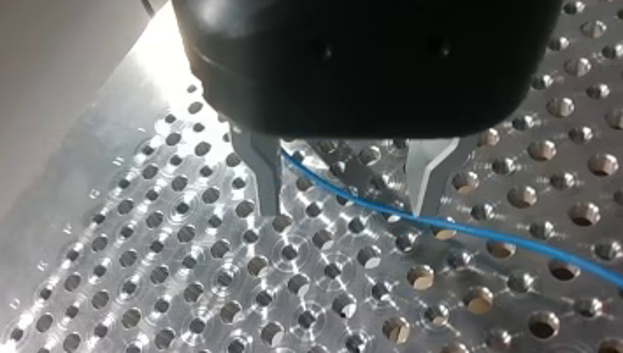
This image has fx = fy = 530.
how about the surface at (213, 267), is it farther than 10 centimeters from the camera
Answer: Yes
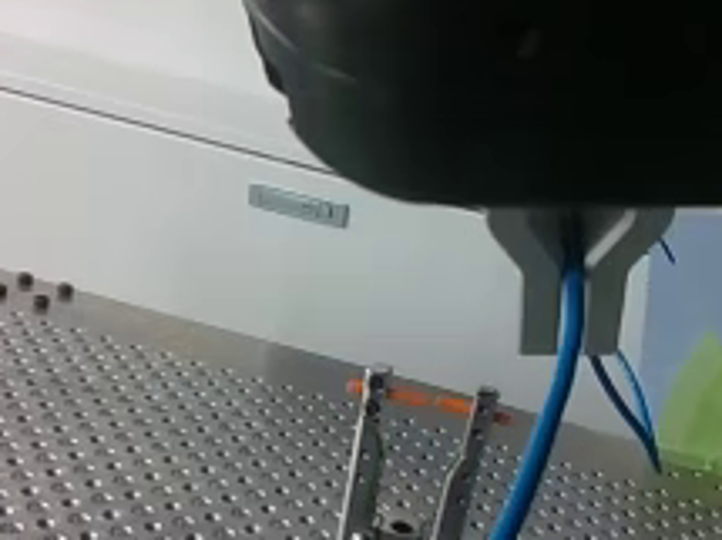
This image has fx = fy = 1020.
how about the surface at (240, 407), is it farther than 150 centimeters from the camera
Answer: No
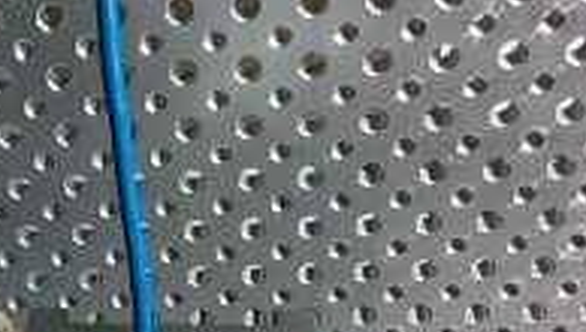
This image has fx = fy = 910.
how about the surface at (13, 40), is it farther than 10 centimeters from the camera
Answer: Yes
